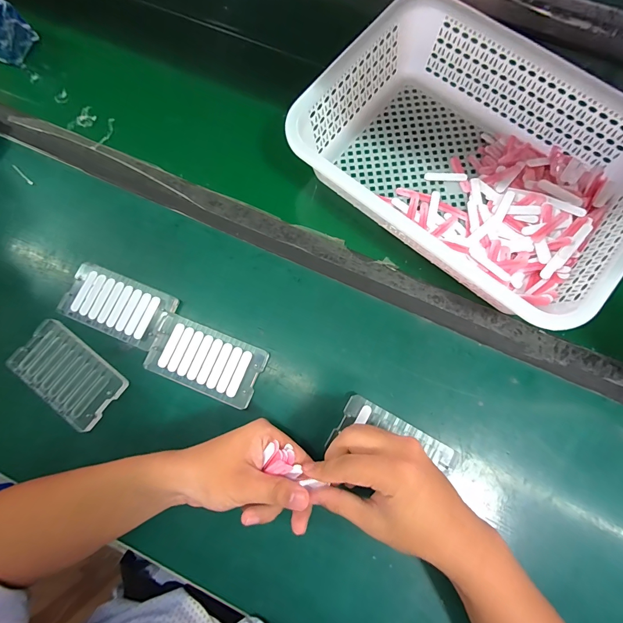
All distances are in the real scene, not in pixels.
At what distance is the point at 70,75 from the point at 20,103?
0.10 meters

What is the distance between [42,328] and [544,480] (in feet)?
1.86

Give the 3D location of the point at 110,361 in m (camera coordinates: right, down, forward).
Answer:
(-0.226, 0.057, 0.384)

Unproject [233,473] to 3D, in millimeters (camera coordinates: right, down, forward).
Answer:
(-66, 137, 284)

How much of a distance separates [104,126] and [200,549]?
0.53 metres

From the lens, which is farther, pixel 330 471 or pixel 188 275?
pixel 188 275

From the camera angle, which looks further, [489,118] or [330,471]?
[489,118]

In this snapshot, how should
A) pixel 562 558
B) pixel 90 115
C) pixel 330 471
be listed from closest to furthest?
pixel 330 471 < pixel 562 558 < pixel 90 115

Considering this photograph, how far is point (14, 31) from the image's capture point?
0.48 metres

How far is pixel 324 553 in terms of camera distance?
34.2cm

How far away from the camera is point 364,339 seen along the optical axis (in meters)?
0.39

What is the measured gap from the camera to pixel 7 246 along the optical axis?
42.5 cm

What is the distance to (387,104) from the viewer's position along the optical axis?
0.46 meters

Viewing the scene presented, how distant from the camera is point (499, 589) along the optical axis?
0.25 meters

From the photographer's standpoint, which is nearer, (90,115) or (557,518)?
(557,518)

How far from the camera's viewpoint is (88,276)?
15.53 inches

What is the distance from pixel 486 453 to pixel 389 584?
0.16m

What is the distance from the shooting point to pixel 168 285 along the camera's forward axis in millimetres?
414

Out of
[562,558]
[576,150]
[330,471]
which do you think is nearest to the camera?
[330,471]

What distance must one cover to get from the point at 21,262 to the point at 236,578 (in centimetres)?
43.3

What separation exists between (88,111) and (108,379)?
36.8 centimetres

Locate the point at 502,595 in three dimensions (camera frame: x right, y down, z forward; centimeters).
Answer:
(14.4, 21.4, 24.9)

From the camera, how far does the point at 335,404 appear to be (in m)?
0.36
